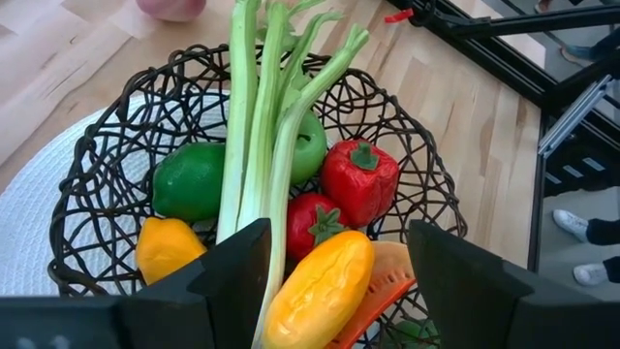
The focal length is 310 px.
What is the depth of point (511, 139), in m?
0.515
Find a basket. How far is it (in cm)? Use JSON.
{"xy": [169, 111], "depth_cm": 26.3}
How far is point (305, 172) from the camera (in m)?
0.282
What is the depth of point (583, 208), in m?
1.809
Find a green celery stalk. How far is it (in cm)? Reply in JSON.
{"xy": [255, 202], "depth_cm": 23.7}
